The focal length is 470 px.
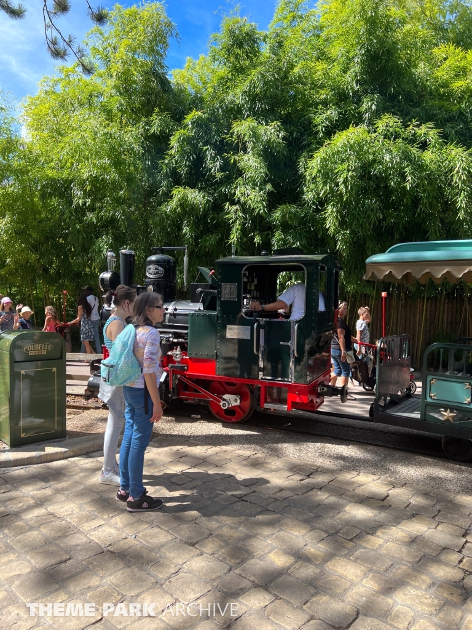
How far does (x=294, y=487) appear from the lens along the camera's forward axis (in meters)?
3.90

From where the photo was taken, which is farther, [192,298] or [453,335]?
[453,335]

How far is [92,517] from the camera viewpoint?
332 centimetres

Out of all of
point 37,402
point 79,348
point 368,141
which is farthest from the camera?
point 79,348

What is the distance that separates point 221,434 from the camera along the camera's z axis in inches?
215

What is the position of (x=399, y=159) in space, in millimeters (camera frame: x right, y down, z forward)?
(2825, -2687, 8180)

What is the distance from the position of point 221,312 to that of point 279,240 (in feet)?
12.1

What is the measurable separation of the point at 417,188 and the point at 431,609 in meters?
7.29

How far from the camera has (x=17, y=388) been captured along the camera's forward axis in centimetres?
444

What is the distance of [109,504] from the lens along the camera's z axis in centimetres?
353

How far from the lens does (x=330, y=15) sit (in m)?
10.9

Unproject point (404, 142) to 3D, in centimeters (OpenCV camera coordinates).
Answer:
(304, -310, 854)

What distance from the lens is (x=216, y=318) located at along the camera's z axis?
5645mm

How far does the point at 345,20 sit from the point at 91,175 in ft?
20.5

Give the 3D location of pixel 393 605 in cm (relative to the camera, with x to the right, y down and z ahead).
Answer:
(82, 151, 247)

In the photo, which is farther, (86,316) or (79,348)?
(79,348)

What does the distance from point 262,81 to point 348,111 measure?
73.6 inches

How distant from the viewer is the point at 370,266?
498 centimetres

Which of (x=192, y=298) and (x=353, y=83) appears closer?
(x=192, y=298)

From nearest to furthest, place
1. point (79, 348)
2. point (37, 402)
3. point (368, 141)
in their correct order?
1. point (37, 402)
2. point (368, 141)
3. point (79, 348)

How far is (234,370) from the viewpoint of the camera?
5547mm

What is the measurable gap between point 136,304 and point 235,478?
177 centimetres

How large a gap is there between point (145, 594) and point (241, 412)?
3.40 m
